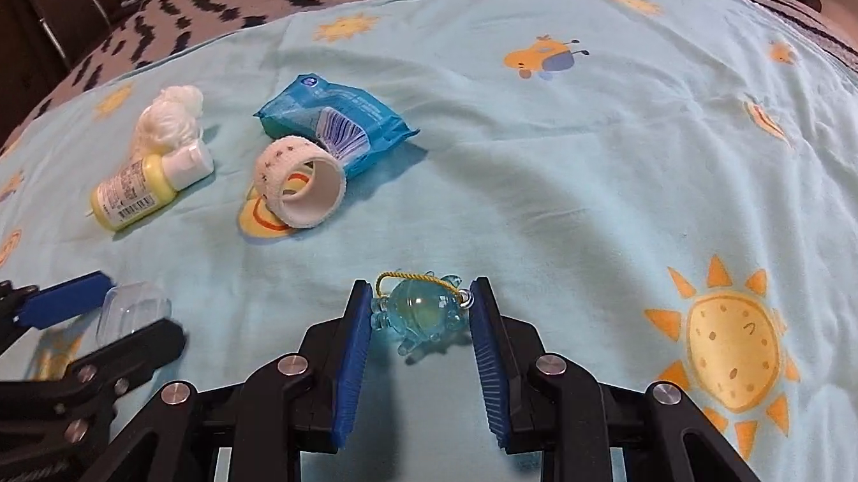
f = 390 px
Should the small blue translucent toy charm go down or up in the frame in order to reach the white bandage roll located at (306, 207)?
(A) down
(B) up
(B) up
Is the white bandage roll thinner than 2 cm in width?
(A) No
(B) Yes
(A) No
